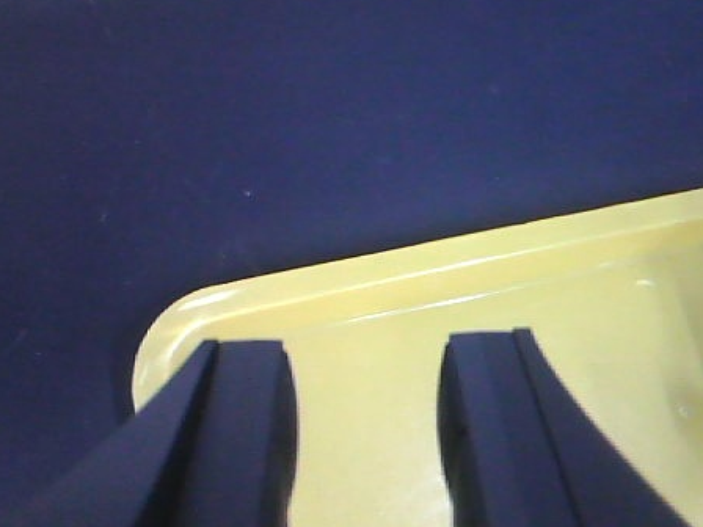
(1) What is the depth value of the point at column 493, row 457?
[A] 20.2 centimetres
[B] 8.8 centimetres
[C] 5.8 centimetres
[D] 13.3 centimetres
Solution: [B] 8.8 centimetres
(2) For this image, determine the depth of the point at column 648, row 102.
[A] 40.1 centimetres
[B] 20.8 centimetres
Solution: [A] 40.1 centimetres
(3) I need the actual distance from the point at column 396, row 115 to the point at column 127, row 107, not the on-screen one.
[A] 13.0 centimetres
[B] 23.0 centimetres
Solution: [A] 13.0 centimetres
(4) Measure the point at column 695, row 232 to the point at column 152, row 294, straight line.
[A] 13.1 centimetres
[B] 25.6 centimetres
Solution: [B] 25.6 centimetres
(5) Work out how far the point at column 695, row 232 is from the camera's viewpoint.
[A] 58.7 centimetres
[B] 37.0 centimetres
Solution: [B] 37.0 centimetres
